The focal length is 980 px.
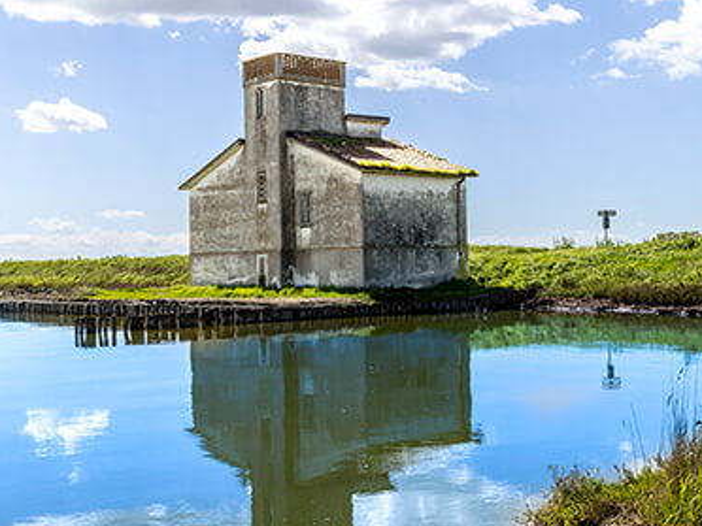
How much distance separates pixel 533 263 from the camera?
44330 millimetres

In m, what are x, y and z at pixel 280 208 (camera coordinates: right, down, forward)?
(-2.69, -2.13, 38.73)

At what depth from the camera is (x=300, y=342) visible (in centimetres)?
2658

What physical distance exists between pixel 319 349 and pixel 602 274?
1793cm

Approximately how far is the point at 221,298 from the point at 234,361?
1456 centimetres

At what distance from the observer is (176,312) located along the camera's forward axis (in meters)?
36.0

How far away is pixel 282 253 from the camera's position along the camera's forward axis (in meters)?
39.0

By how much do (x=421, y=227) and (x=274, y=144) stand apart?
672cm

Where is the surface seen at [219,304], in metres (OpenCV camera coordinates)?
(-4.59, 1.48, 35.67)

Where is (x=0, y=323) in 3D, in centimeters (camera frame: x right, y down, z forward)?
(-1425, 249, 4234)

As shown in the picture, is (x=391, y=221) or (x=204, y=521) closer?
(x=204, y=521)

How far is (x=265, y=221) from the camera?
39599 mm

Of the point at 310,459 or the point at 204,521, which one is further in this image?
the point at 310,459

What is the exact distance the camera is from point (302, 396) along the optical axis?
16.8m

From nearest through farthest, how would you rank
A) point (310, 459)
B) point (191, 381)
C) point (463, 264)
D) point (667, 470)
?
point (667, 470) → point (310, 459) → point (191, 381) → point (463, 264)

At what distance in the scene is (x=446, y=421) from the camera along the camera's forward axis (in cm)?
1387

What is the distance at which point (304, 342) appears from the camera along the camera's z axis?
26.5 metres

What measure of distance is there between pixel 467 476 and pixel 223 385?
933cm

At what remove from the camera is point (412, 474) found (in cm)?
1068

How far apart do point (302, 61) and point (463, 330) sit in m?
15.8

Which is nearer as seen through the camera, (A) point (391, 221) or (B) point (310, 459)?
(B) point (310, 459)

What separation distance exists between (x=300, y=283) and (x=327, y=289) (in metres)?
2.21

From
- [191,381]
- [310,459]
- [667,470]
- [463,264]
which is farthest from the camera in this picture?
[463,264]
